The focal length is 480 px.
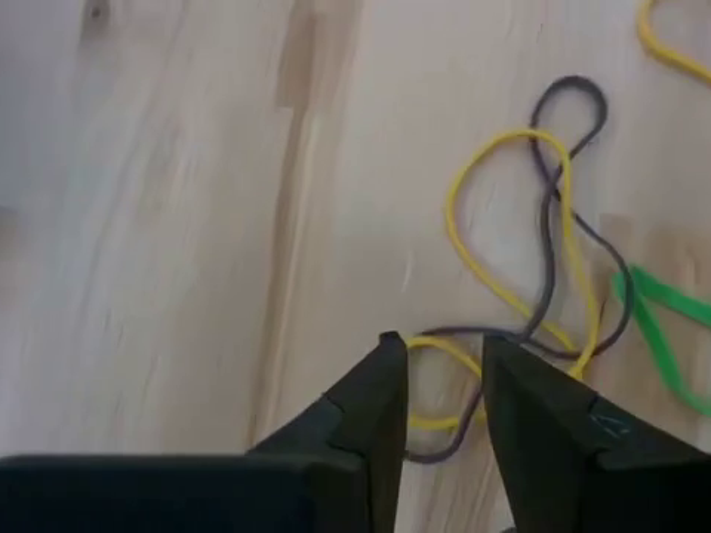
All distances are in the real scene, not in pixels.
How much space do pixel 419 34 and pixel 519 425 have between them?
0.414 ft

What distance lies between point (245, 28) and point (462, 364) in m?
0.128

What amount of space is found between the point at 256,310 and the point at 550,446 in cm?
10.7

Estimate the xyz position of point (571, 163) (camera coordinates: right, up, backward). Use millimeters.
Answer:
(69, 33, -148)

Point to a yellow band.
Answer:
(510,239)

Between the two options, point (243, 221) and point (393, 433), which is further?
point (243, 221)

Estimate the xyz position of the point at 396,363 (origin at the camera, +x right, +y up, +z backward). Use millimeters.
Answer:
(8, -18, -88)

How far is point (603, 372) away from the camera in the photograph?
0.478 ft

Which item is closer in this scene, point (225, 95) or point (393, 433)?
point (393, 433)

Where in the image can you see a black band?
(548, 249)

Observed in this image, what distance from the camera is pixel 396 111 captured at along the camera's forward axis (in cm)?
15.3

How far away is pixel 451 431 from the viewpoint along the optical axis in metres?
0.149

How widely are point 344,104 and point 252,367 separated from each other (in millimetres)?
88

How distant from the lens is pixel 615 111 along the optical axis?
14.8 cm

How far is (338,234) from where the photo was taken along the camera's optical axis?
0.503ft

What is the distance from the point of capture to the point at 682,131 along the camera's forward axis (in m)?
0.146

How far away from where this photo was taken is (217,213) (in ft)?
0.512

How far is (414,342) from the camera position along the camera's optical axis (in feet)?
0.485

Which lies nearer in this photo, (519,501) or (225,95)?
(519,501)
